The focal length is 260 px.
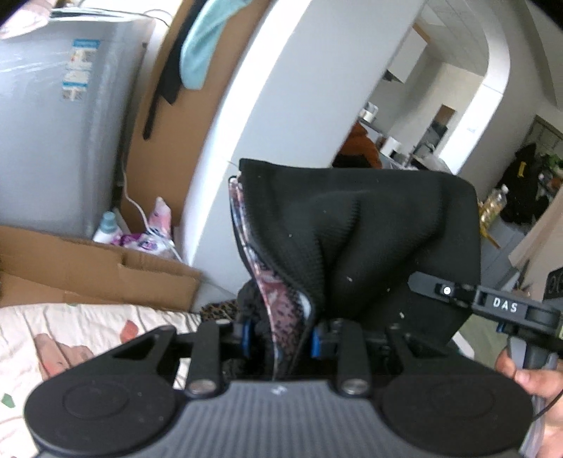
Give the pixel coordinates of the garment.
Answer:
(369, 240)

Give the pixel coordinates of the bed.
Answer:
(70, 338)

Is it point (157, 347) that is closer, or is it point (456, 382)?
point (456, 382)

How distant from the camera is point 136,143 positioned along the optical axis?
69.4 cm

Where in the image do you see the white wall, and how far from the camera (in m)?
(281, 106), 0.460 m

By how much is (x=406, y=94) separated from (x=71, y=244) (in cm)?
336.4

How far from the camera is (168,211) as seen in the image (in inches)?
29.96

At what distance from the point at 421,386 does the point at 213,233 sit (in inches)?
24.28

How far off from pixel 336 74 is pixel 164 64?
19.97 inches

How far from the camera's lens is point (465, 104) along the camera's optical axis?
192.6 centimetres

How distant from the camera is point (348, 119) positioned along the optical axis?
513mm

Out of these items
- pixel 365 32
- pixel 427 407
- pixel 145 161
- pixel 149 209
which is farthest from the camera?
pixel 149 209

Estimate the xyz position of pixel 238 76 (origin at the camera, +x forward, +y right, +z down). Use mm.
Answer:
(568, -109, -448)

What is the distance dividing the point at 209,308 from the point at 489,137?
2507 mm

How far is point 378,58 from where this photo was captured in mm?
418

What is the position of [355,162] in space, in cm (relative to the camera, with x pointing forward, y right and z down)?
(112.6, 35.2, -39.7)

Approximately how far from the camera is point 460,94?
6.402 feet

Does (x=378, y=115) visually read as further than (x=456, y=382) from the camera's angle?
Yes

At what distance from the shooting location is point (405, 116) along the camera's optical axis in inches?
99.93

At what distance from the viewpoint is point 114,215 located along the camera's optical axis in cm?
64.6
